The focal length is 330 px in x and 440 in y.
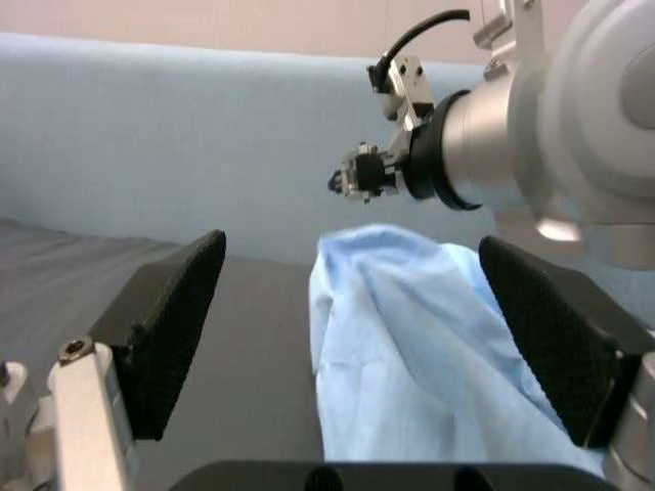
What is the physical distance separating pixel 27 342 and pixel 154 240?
38.1cm

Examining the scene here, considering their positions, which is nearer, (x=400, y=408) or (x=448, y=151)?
(x=448, y=151)

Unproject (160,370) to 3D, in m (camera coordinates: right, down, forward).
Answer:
(-0.043, 0.024, 0.086)

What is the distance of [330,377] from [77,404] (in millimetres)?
309

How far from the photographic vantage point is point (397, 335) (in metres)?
0.39

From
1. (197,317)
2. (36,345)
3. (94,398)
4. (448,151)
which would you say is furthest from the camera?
(36,345)

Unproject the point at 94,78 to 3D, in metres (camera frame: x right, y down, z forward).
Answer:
(-0.549, -0.303, 0.784)

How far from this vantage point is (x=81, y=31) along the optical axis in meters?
0.88

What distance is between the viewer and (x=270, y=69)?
0.74 meters

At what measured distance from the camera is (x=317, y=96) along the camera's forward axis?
0.73 meters

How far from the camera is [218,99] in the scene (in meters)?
0.76

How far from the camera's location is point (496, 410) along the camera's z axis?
0.35 meters

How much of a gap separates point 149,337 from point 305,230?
715 mm

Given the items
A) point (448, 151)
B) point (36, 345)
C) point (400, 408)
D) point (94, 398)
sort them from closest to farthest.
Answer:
point (94, 398)
point (448, 151)
point (400, 408)
point (36, 345)

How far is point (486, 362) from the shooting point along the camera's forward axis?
0.39 m

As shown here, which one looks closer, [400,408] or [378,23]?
[400,408]

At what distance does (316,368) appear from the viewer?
0.40 m

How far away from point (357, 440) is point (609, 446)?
0.869ft

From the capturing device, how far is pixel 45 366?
16.53 inches

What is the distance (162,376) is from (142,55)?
2.843 feet

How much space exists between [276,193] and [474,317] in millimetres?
506

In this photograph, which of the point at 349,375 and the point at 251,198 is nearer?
the point at 349,375

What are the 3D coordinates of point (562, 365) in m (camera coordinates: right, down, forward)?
(0.064, 0.024, 0.089)
